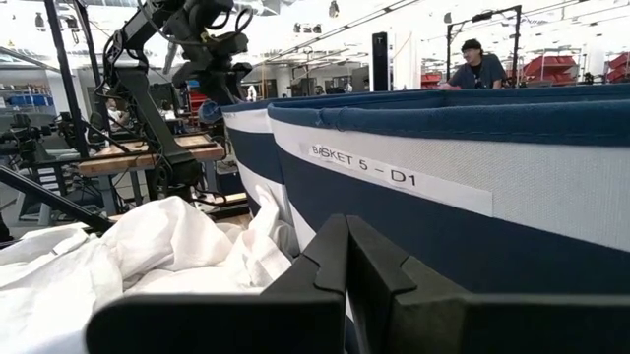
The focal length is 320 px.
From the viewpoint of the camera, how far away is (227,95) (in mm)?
582

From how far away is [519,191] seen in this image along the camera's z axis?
0.296 feet

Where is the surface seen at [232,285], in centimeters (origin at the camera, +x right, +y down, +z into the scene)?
(-8.2, 11.1, 32.0)

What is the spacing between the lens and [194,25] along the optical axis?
0.555 meters

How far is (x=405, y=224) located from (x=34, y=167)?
2530 millimetres

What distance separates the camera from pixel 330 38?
16.310 ft

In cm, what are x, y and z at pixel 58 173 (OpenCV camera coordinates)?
(-159.6, -0.8, 198.1)

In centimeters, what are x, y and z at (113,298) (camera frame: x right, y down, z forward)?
(-20.0, 12.3, 31.6)

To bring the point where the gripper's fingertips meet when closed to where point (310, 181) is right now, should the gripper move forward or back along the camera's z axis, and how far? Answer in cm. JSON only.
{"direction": "forward", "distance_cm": 11.6}

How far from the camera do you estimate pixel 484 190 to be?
0.326 feet

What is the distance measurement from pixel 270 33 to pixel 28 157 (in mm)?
3680

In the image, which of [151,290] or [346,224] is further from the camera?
[151,290]

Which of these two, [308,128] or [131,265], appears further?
[131,265]

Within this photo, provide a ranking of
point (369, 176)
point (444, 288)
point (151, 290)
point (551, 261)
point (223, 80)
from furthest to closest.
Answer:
point (223, 80), point (151, 290), point (369, 176), point (551, 261), point (444, 288)

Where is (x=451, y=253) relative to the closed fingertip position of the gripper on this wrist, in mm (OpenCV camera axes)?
(41, 11, 11)

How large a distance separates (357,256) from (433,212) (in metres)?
0.052

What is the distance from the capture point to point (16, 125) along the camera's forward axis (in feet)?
6.634

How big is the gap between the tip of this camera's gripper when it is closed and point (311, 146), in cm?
9.8

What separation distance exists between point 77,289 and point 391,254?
13.58 inches

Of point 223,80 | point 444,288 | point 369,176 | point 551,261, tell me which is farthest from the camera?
point 223,80

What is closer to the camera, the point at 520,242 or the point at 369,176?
the point at 520,242

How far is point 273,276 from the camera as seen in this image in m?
0.324

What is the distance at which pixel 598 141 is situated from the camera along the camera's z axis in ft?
0.236

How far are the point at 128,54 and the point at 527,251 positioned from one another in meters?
0.829

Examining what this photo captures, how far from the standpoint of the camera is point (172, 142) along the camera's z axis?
0.706 m

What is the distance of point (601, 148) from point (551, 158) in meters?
0.010

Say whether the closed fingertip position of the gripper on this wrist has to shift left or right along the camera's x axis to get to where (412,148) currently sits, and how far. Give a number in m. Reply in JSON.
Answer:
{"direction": "right", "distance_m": 0.026}
